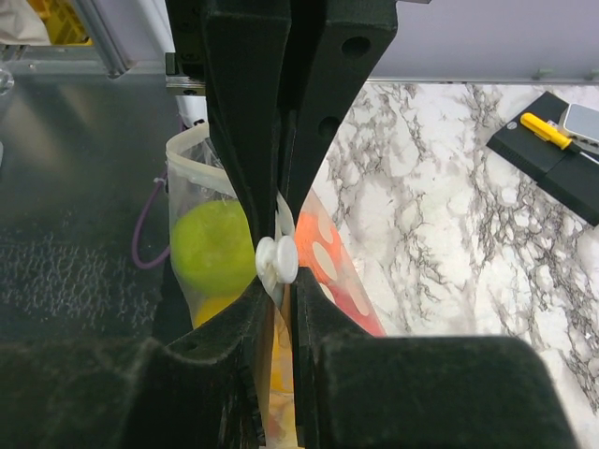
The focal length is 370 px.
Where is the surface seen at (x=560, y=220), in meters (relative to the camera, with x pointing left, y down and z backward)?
(-0.384, -0.010, -0.540)

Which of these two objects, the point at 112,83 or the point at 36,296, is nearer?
the point at 36,296

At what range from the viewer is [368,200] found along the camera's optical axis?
22.11 inches

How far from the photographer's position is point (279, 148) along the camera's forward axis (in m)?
0.13

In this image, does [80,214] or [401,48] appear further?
[401,48]

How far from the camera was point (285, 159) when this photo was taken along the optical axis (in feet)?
0.44

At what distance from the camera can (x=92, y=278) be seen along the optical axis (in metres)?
0.51

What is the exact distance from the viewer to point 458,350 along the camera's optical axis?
0.105 feet

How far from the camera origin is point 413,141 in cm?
61.6

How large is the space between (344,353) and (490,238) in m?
0.56

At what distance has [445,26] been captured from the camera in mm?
646

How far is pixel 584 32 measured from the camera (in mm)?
650

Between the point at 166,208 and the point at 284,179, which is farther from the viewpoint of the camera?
the point at 166,208

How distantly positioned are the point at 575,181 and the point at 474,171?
0.457 ft

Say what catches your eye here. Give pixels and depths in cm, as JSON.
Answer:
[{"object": "green fruit", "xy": [213, 248], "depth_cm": 23.0}, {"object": "white slider", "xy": [277, 260], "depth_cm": 12.3}]

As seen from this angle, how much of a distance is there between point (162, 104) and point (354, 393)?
2.385 feet

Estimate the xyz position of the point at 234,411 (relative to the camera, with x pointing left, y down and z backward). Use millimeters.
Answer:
(12, 32, -63)

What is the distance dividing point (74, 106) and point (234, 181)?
0.69 m
